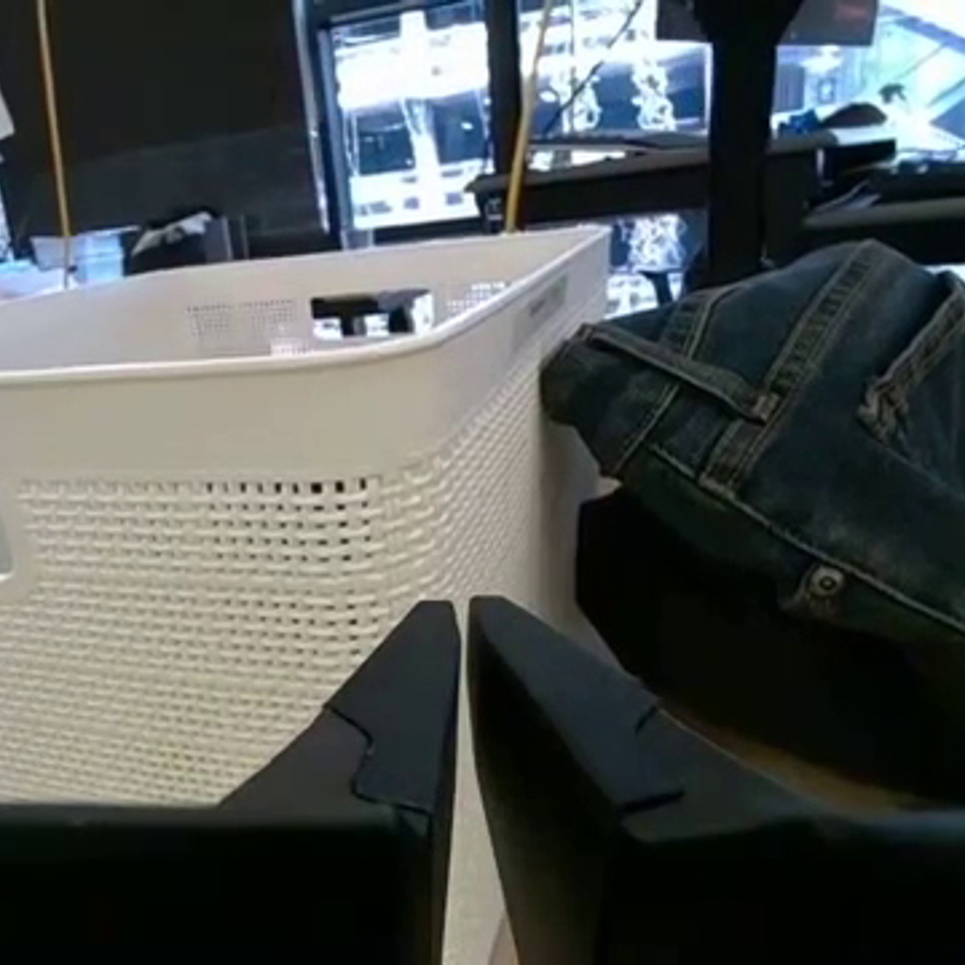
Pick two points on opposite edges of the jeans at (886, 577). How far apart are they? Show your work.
Real span: about 20.1 cm
Edge pixels: (786, 268), (952, 778)
Apparent span = sqrt((952 - 786)^2 + (778 - 268)^2) = 536 px
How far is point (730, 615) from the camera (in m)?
0.366
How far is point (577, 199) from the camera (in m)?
1.132
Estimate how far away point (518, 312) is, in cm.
23.8
